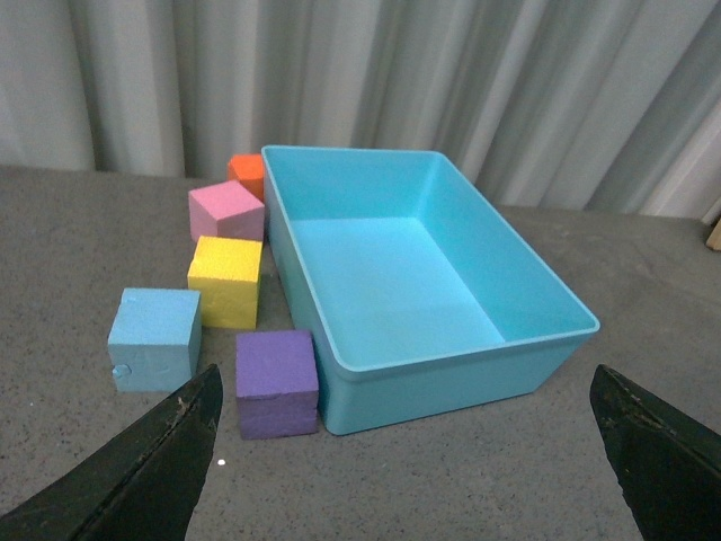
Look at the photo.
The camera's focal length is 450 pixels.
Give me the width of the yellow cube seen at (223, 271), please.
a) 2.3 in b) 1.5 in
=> a)
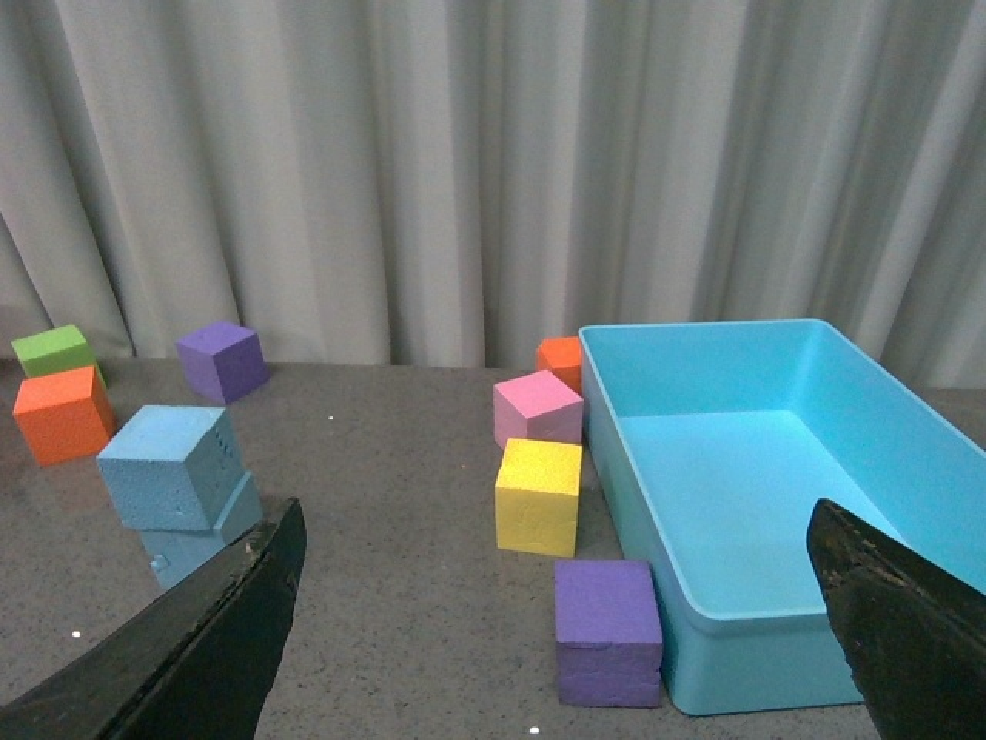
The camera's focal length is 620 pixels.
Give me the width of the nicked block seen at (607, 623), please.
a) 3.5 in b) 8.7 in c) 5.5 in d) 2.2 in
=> d)
